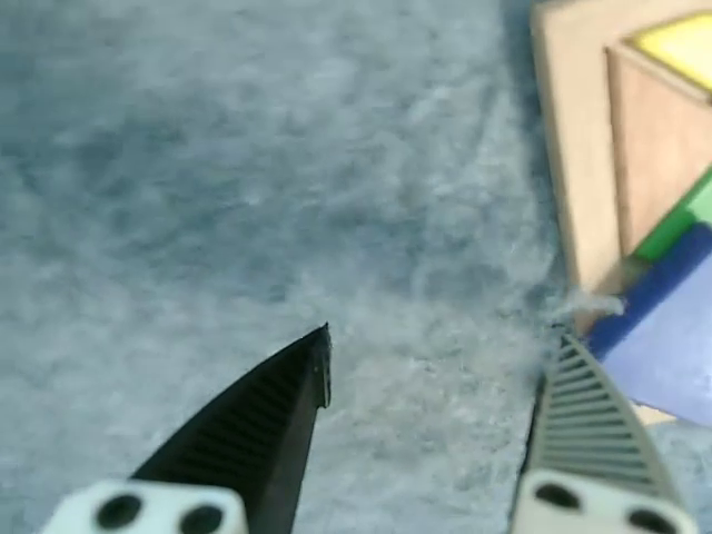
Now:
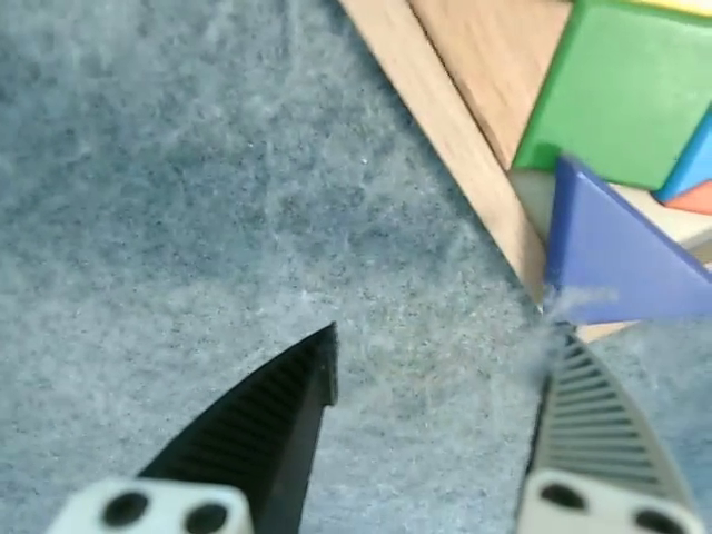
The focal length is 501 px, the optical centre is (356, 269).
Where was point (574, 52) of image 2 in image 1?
out of view
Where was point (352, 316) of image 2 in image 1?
[455, 377]
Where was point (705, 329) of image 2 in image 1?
out of view
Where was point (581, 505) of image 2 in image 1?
on the gripper
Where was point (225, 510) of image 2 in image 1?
on the gripper
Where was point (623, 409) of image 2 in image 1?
on the gripper
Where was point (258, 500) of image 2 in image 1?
on the gripper
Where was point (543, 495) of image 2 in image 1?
on the gripper
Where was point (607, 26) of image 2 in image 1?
out of view
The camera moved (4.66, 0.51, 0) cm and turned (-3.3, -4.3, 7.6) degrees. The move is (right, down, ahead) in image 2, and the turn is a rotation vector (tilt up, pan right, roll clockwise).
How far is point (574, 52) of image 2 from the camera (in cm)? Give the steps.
Match in image 1: out of view, so can't triangulate
Estimated depth ≈ 9.8 cm
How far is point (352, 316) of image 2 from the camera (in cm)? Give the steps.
Match in image 1: (455, 377)
Lens distortion: small
Without the rotation = (455, 377) rotated by (3.3, 4.3, -7.6) degrees = (505, 332)
Shift in x = 505 − 352 = 153 px
Pixels from centre = 505 − 356 = 149 px
Depth = (focal length × move right − pixels from centre × move ahead) / shift = (501 × 4.66 − 149 × 0) / 153 = (2334.66 − 0) / 153 = 2334.66 / 153 = 15.3 cm
